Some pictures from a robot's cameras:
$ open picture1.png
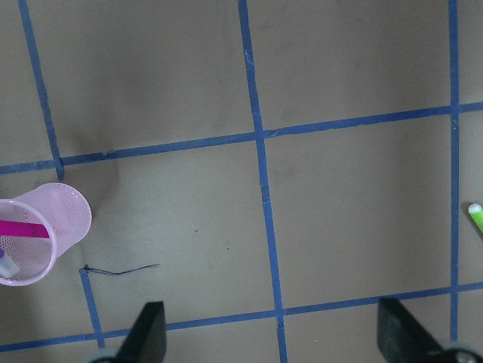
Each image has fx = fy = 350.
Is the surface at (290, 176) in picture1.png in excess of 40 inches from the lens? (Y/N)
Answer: N.
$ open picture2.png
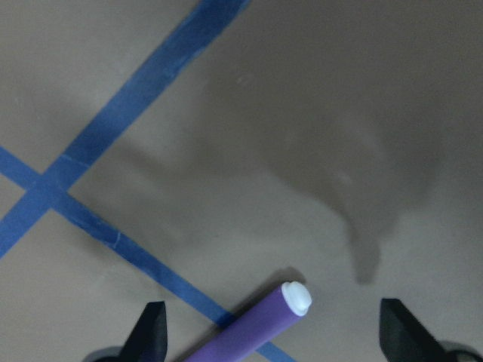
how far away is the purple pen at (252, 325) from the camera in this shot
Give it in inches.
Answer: 6.0 inches.
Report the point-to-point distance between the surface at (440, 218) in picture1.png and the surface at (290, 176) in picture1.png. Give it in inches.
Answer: 8.0 inches.
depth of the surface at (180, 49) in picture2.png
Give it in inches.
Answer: 4.2 inches.
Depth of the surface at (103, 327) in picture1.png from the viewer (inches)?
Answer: 18.5 inches.
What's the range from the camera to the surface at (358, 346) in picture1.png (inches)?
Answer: 19.1 inches.
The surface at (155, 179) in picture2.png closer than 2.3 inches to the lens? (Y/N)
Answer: N.
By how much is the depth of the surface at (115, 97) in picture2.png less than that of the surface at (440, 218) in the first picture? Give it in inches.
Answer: 13.2 inches.
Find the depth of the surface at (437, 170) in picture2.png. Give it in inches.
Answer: 5.1 inches.
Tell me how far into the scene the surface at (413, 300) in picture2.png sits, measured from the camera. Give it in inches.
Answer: 6.4 inches.
